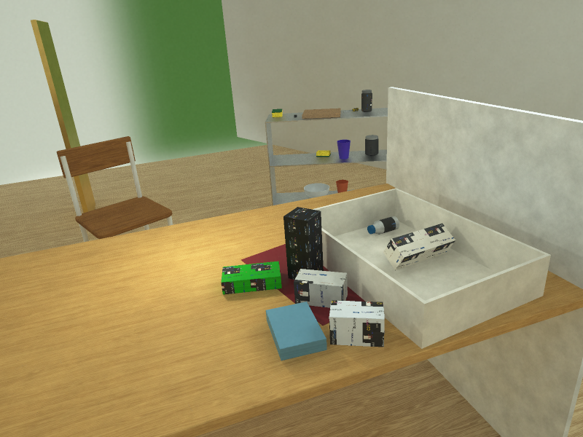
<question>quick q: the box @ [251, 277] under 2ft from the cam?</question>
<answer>No</answer>
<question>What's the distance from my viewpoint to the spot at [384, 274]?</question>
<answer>3.5ft</answer>
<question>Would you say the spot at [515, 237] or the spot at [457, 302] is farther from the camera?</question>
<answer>The spot at [515, 237]</answer>
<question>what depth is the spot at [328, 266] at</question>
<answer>4.3ft</answer>
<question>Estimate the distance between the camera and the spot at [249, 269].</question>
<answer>4.2ft</answer>
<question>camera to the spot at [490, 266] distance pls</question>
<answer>4.1ft</answer>
